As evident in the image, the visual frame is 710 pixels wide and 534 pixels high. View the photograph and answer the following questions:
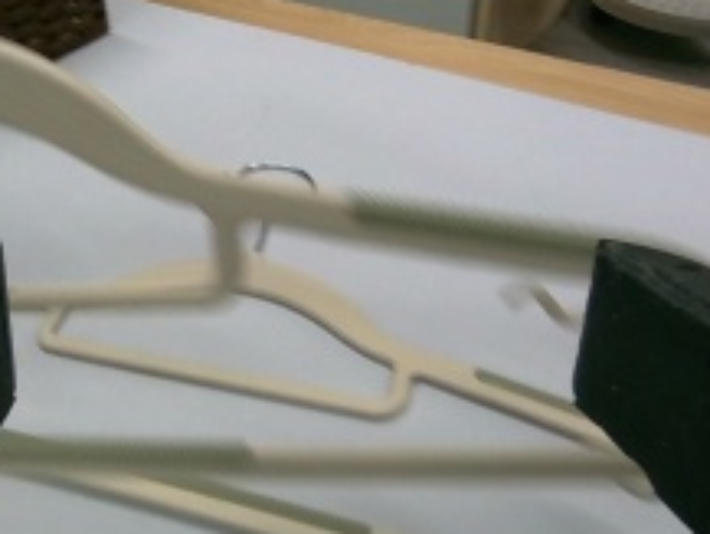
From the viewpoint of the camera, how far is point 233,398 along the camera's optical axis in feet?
0.880

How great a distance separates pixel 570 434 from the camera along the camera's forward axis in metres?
0.261

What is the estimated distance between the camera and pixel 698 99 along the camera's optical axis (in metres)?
0.480

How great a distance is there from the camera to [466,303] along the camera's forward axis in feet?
1.017

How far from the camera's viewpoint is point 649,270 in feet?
0.309

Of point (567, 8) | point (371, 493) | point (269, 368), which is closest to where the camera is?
point (371, 493)

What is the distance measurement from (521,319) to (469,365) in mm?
34

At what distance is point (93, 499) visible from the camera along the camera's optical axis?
23.3 centimetres

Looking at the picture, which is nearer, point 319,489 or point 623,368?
point 623,368

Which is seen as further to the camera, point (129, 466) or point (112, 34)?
point (112, 34)

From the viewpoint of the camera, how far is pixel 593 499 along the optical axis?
0.802 feet

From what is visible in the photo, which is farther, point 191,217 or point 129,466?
point 191,217

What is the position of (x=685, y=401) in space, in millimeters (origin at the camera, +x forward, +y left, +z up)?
(88, -36, -15)

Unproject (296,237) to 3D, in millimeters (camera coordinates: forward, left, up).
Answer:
(339, 29, 14)

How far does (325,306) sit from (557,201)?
134 mm

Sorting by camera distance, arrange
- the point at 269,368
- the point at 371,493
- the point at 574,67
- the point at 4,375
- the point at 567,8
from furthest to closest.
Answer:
the point at 567,8, the point at 574,67, the point at 269,368, the point at 371,493, the point at 4,375

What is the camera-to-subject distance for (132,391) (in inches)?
10.53

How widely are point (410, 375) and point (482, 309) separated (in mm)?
48

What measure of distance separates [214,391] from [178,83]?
26.2 cm

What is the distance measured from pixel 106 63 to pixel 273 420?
333 mm

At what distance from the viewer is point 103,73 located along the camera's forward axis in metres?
0.470

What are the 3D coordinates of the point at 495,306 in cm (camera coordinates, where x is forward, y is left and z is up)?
(30.8, -5.6, -1.6)

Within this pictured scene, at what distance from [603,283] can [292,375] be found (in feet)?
0.628
